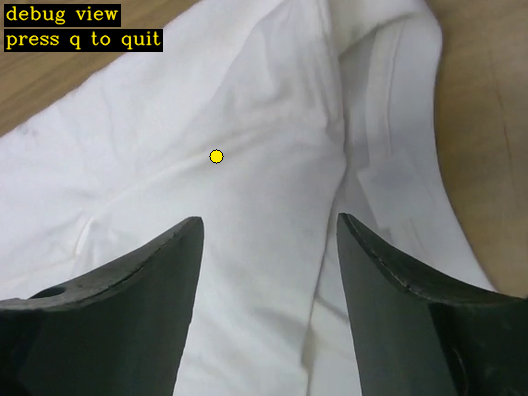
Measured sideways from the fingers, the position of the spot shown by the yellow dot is 30 millimetres to the left.
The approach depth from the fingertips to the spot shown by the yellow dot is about 54 millimetres.
